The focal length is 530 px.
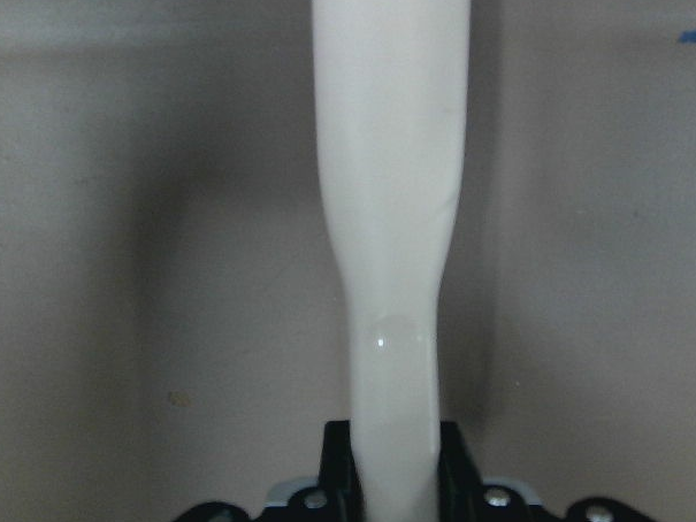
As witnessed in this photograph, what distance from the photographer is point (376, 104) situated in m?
0.136

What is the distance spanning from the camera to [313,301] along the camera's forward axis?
22.9 centimetres

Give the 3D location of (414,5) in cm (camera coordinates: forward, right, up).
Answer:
(13.5, 1.7, 6.5)

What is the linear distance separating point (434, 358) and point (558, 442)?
0.498 ft

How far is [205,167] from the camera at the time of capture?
0.213 m

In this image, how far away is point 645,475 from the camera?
10.22 inches

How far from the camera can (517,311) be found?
23.4 cm

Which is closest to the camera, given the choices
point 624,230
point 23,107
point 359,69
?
point 359,69

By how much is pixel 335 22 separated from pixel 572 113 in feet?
0.389

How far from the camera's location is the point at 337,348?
0.773ft

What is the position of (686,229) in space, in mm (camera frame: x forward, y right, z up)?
(228, 146, 14)

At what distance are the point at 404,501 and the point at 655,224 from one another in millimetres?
170

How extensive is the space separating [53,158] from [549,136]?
197mm

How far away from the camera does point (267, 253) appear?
0.223 meters

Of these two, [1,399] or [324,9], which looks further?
[1,399]

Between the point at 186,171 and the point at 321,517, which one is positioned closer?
the point at 321,517

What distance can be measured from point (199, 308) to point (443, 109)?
0.139 metres

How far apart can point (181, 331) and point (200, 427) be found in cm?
4.7

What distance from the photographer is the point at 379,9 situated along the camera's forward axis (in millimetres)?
135

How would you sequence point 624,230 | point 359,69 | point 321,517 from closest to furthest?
point 321,517
point 359,69
point 624,230

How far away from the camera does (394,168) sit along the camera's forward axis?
5.38 inches

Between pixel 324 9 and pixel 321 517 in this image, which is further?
pixel 324 9

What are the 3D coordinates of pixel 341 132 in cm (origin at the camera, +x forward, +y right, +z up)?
(14.0, -0.2, 3.4)
